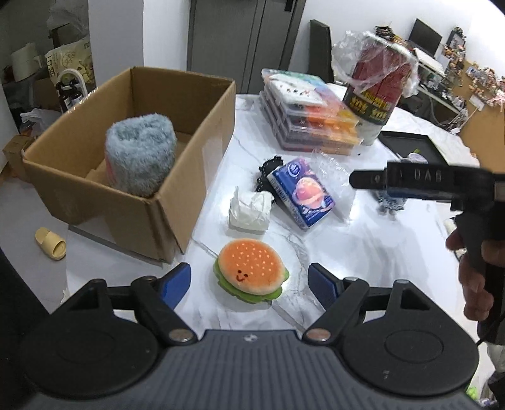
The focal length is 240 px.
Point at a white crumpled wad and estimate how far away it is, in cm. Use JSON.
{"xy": [250, 206], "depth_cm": 23.2}
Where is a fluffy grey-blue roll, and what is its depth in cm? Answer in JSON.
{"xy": [140, 154], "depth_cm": 19.9}
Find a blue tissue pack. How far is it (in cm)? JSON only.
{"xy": [301, 192], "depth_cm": 25.3}
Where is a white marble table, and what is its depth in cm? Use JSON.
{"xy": [362, 249], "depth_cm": 25.8}
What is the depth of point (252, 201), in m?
0.235
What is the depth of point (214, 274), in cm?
21.4
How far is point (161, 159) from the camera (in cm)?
21.5
